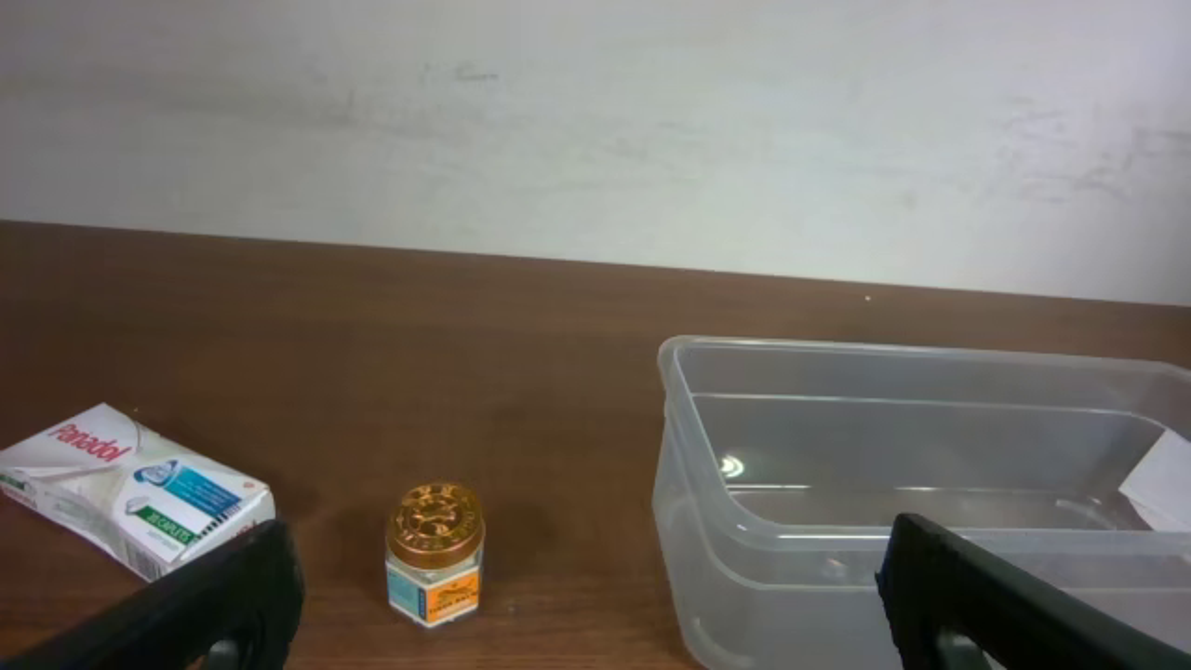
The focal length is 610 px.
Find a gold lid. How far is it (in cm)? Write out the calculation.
Pixel: (436, 522)
Endpoints: (388, 525), (482, 525)
Apparent span = 482 − 388 = 94 px
True span ≈ 3.8 cm
Depth = focal length × true span ÷ apparent span = 610 × 3.8 ÷ 94 = 24.7 cm
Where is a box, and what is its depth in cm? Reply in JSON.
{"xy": [155, 503], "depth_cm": 25.8}
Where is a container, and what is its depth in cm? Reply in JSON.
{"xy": [829, 436], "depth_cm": 34.9}
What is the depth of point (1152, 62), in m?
0.592
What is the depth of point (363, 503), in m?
0.319
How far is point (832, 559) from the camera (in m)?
0.216
